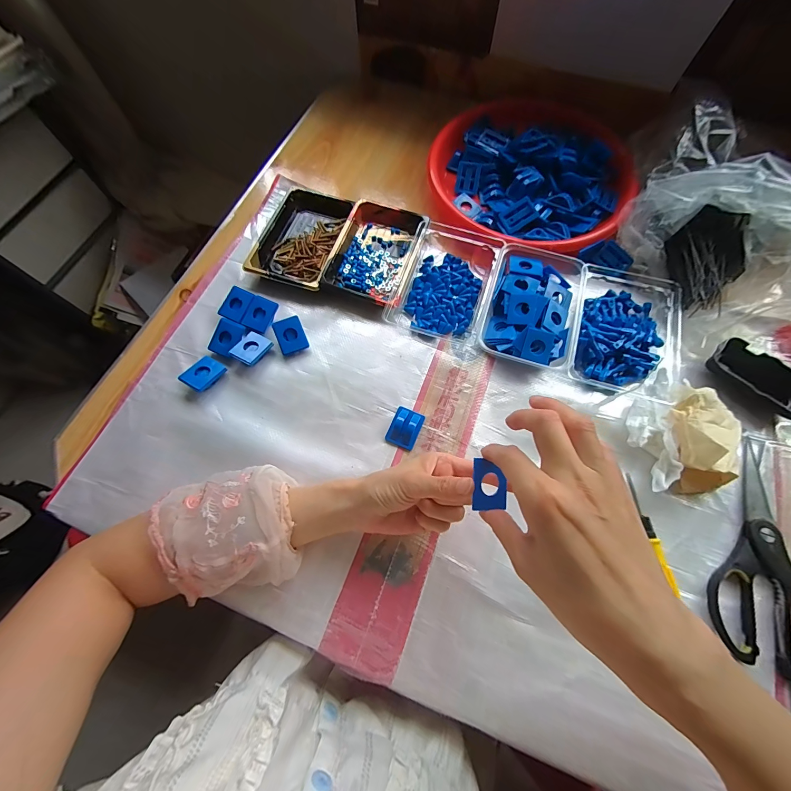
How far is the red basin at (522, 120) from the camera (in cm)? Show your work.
Opposite edges: (427, 176), (637, 177)
True size ≈ 31.5 cm
Apparent size = sqrt((637 - 427)^2 + (177 - 176)^2) = 210 px
Focal length ≈ 340 px
Depth = focal length * true size / apparent size = 340 * 31.5 / 210 = 51.0 cm
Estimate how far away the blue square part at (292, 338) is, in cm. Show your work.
Opposite edges: (283, 318), (297, 354)
True size ≈ 4.7 cm
Apparent size = sqrt((297 - 283)^2 + (354 - 318)^2) = 39 px
Depth = focal length * true size / apparent size = 340 * 4.7 / 39 = 41.0 cm
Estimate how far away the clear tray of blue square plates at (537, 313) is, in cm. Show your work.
Opposite edges: (544, 253), (519, 361)
True size ≈ 14.0 cm
Apparent size = sqrt((544 - 519)^2 + (361 - 253)^2) = 111 px
Depth = focal length * true size / apparent size = 340 * 14.0 / 111 = 42.9 cm
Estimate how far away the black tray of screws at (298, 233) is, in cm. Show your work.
Opposite edges: (316, 193), (278, 281)
True size ≈ 13.8 cm
Apparent size = sqrt((316 - 278)^2 + (281 - 193)^2) = 96 px
Depth = focal length * true size / apparent size = 340 * 13.8 / 96 = 48.9 cm
